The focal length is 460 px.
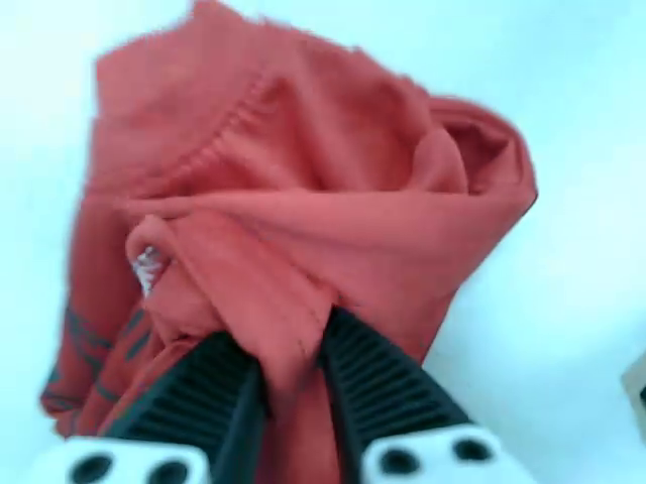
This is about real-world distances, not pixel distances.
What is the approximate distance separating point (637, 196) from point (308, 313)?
10.7cm

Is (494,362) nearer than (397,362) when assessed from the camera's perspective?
No

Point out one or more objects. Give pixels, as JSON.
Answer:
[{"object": "red shirt", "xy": [303, 202]}]

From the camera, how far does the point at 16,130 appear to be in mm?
132

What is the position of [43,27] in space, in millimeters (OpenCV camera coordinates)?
(-71, -55, 121)

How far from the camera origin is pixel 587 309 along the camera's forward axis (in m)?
0.16

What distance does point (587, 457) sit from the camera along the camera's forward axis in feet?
0.62

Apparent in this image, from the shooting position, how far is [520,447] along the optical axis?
7.33 inches

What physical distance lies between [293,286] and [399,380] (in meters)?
0.04

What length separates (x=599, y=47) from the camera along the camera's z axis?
121 millimetres

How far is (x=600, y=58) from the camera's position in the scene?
122 millimetres

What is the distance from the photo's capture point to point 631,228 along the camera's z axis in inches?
5.66

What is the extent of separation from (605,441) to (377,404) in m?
0.15

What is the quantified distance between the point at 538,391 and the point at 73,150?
0.18 m

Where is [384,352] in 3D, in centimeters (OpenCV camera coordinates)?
(1.6, 2.6, 10.3)

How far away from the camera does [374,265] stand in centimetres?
12.0

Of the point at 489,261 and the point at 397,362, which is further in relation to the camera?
the point at 489,261
